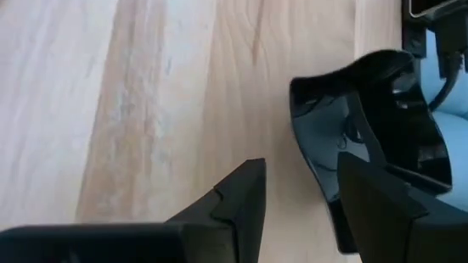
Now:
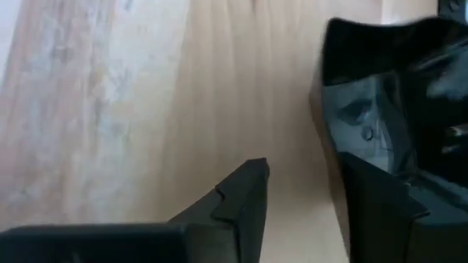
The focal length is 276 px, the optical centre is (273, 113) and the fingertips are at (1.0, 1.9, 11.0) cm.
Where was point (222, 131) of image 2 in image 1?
[236, 152]
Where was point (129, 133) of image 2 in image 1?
[171, 158]
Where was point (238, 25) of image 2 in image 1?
[243, 75]
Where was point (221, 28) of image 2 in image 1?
[231, 79]
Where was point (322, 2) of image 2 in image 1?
[306, 51]
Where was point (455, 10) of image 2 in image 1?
[417, 46]
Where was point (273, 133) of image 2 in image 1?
[274, 151]
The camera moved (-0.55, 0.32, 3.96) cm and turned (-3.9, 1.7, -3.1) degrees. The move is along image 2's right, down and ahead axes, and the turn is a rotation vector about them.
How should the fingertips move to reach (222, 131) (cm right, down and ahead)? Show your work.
Same point in image 1: (236, 152)
Lens distortion: small
Corrected for the turn = (236, 152) rotated by (3.9, -1.7, 3.1) degrees = (226, 131)
Shift in x = 226 - 222 = 4 px, too small to triangulate
Depth ~ 10.4 cm
Right of the camera = (x - centre x) * depth / focal length = (222 - 273) * 10.4 / 276 = -1.9 cm
Down from the camera = (y - centre y) * depth / focal length = (131 - 113) * 10.4 / 276 = 0.7 cm
From the fingertips = (right, down, depth) - fingertips = (-1.9, 0.7, 10.4) - (1.0, 1.9, 11.0) = (-2.9, -1.2, -0.6) cm
Between the fingers? maybe
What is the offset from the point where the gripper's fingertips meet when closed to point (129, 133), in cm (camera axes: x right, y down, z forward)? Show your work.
Same point in image 1: (171, 158)
Lens distortion: small
Corrected for the turn = (171, 158) rotated by (3.9, -1.7, 3.1) degrees = (161, 134)
Shift in x = 161 - 129 = 32 px
Pixels from centre = 161 - 273 = -112 px
Depth = (focal length * move right - pixels from centre * move ahead) / shift = (276 * (-0.55) - (-112) * 3.96) / 32 = (-151.8 - (-443.52)) / 32 = 291.72 / 32 = 9.1 cm
Right of the camera = (x - centre x) * depth / focal length = (129 - 273) * 9.1 / 276 = -4.7 cm
Down from the camera = (y - centre y) * depth / focal length = (133 - 113) * 9.1 / 276 = 0.7 cm
From the fingertips = (right, down, depth) - fingertips = (-4.7, 0.7, 9.1) - (1.0, 1.9, 11.0) = (-5.7, -1.2, -1.9) cm
Between the fingers? no
